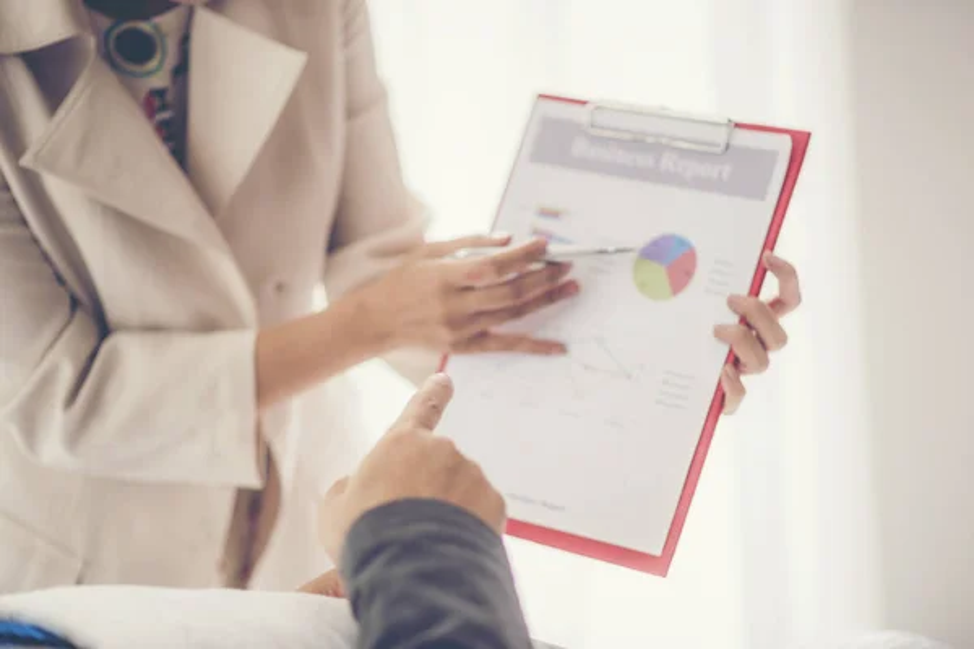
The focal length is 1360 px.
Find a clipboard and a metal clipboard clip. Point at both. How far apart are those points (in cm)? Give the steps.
Clipboard: at (669, 140), depth ≈ 92.8 cm
Metal clipboard clip: at (659, 127), depth ≈ 93.1 cm
Gap in the image plane ≈ 1.1 cm
Depth gap = 93.1 - 92.8 = 0.3 cm
Distance = sqrt(gap in the image plane^2 + depth gap^2) = sqrt(1.1^2 + 0.3^2) = 1.1 cm
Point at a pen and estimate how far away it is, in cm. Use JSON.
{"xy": [551, 252], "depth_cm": 92.4}
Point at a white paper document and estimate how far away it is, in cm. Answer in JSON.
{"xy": [617, 325], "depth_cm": 91.4}
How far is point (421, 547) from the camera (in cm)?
68.0
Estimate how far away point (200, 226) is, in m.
0.943
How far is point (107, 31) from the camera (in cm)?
94.1
